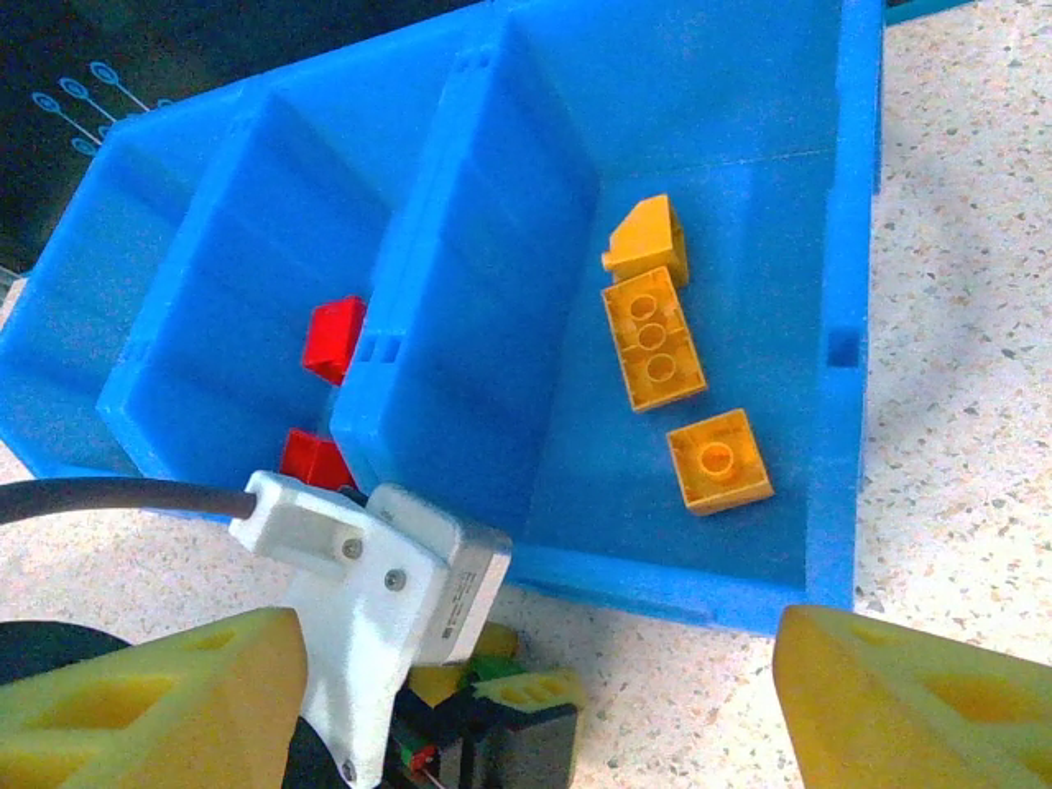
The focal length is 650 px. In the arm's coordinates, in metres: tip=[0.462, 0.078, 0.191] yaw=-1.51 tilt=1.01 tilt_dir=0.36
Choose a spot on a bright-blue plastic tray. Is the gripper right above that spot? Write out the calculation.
Bright-blue plastic tray: pixel (444, 171)
Going straight down, the gripper lands at: (743, 696)
Offset right in the picture ≈ -0.065 m
Offset up in the picture ≈ 0.180 m
Picture right, in the arm's axes = (cos(yaw), sin(yaw)) = (cos(-1.51), sin(-1.51)) = (0.061, -0.998)
Picture up, in the arm's axes = (-sin(yaw), cos(yaw)) = (0.998, 0.061)
Move = offset right · picture right + offset up · picture up = -0.065 · (0.061, -0.998) + 0.180 · (0.998, 0.061) = (0.176, 0.076) m
New position = tip + move = (0.462, 0.078) + (0.176, 0.076) = (0.638, 0.154) m
Length of the move = √(0.176² + 0.076²) = 0.192 m
Lined up (within 0.02 m)? 0.192 ≥ 0.02, so no
